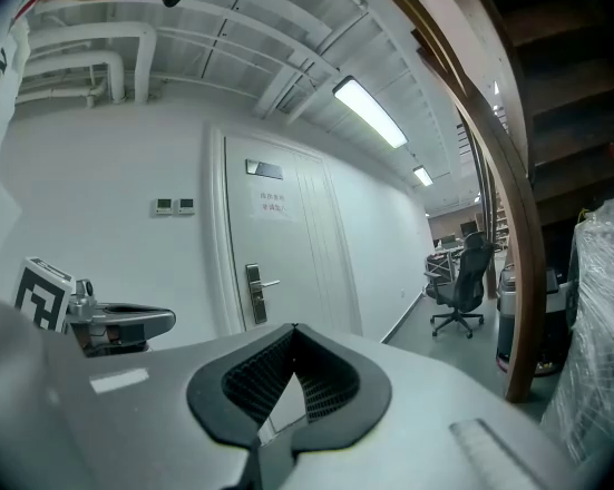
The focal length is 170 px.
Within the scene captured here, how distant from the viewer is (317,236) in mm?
1237

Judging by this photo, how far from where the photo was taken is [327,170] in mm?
1491

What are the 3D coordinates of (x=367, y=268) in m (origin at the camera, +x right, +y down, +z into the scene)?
(0.581, 0.229, 1.577)

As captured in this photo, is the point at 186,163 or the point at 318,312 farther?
the point at 318,312

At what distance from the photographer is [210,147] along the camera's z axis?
0.843 m

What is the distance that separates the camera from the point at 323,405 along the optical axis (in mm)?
69

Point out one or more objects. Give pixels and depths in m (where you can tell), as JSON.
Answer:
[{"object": "office chair", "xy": [461, 288]}, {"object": "door lock", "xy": [254, 291], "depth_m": 0.851}]

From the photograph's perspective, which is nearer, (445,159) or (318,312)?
(318,312)

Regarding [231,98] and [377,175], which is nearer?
[231,98]

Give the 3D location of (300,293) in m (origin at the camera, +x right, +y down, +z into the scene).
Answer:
(-0.041, 0.307, 1.041)

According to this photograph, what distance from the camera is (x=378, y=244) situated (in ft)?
5.959

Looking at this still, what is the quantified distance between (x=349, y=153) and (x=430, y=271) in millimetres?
2746

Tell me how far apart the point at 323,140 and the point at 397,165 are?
176.8 cm

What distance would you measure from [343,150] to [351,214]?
32.98 inches

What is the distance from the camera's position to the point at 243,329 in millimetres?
774

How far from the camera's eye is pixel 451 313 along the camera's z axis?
151.0 cm

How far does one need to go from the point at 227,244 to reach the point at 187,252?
8.02 inches

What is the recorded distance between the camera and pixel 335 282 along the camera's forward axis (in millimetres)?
1267
